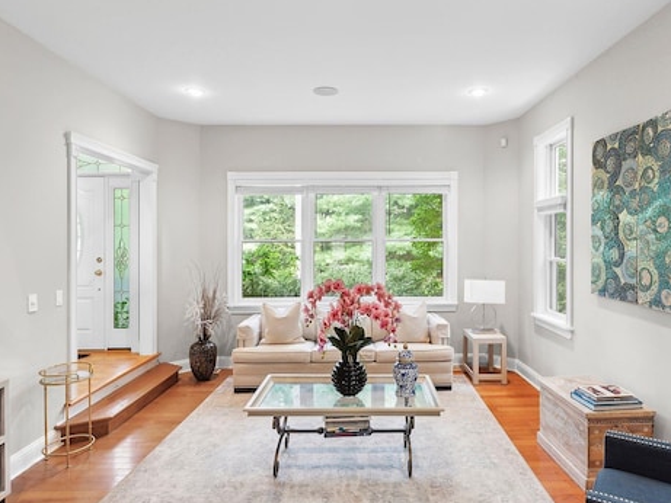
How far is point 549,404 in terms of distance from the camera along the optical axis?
3.31 meters

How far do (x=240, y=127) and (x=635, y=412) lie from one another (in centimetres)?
478

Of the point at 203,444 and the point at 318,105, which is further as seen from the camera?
the point at 318,105

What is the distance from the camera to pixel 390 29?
3051mm

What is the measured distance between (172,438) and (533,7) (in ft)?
12.6

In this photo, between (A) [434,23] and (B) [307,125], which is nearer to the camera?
(A) [434,23]

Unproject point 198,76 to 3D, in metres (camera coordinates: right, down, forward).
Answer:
(-1.14, -1.46, 3.94)

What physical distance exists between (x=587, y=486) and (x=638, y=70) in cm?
261

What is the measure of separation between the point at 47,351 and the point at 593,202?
4.16 meters

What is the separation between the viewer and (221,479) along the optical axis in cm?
299

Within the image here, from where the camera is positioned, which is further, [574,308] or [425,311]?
[425,311]

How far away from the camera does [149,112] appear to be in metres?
5.07

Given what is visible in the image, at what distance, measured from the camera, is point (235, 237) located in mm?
5742

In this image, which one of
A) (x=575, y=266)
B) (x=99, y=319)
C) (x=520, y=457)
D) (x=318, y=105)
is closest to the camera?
(x=520, y=457)

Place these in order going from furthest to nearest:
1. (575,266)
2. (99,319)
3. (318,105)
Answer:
(99,319), (318,105), (575,266)

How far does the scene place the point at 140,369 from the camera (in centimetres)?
485

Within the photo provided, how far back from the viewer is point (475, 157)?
5623 millimetres

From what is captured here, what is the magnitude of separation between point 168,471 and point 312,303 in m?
1.42

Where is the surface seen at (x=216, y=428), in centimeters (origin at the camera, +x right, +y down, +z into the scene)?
(-95, 140, 382)

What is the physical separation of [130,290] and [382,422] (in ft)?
10.9

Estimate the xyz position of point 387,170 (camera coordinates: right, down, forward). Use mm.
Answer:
(631, -971, 5662)

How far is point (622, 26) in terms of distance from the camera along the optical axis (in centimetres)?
301

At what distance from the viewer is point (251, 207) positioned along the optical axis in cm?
582
